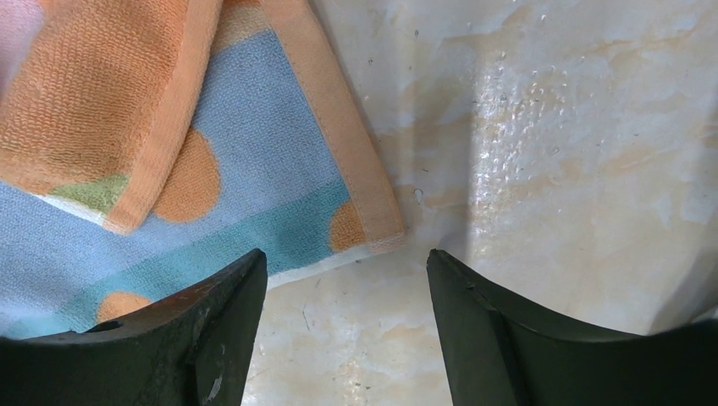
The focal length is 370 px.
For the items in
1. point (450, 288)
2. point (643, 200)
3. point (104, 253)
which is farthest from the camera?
point (104, 253)

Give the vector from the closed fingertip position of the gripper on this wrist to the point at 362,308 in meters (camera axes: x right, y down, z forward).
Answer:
(0.006, 0.027, 0.021)

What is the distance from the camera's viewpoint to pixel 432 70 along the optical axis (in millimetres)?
129

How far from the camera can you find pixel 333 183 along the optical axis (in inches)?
5.77

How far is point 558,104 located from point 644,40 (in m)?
0.031

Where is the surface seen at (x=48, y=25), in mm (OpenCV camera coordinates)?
(-101, -58, 117)

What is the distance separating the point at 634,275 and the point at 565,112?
0.252 feet

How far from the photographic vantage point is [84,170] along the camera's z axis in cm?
13.5

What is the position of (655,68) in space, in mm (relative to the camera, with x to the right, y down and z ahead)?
(99, -46, 121)

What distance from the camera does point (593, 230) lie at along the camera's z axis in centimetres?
14.4

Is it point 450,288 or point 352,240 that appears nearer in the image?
point 450,288

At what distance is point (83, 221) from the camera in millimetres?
160

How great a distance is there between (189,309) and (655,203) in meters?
0.163

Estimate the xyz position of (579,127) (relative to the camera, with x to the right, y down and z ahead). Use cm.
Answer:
(7.9, -2.8, 13.1)

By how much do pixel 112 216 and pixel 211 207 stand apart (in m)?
0.042

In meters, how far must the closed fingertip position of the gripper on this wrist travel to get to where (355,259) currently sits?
0.009

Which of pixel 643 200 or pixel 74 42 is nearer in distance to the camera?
pixel 74 42

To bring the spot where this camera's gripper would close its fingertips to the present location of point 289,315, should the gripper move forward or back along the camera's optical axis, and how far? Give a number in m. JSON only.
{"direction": "forward", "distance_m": 0.028}

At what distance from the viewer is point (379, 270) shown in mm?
162

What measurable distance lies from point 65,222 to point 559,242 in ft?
0.691

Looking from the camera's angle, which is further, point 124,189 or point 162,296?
point 162,296

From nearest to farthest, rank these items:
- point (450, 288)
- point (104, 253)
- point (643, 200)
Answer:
point (450, 288) < point (643, 200) < point (104, 253)

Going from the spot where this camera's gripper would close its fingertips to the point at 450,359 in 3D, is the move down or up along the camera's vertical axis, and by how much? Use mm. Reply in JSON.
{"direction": "down", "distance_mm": 29}

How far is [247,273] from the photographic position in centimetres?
12.0

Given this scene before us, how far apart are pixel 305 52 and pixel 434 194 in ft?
0.236

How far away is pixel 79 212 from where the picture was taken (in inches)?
5.88

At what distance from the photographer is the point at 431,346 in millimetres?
175
